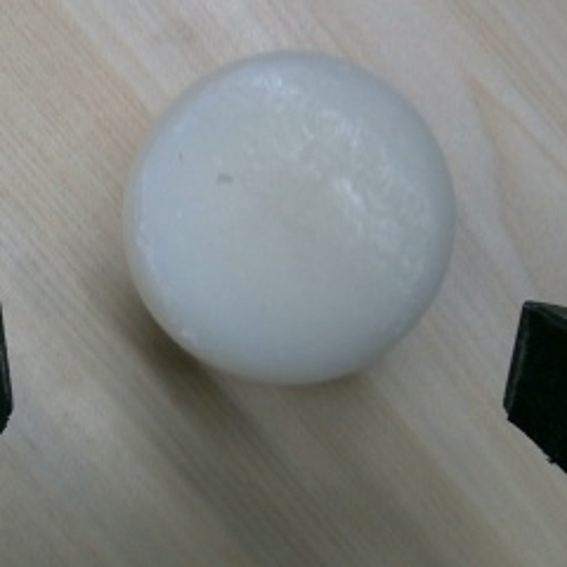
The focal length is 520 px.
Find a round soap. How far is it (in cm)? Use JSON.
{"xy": [291, 206], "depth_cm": 9.4}
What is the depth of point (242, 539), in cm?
13.4
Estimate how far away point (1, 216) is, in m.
0.130
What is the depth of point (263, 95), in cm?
9.4
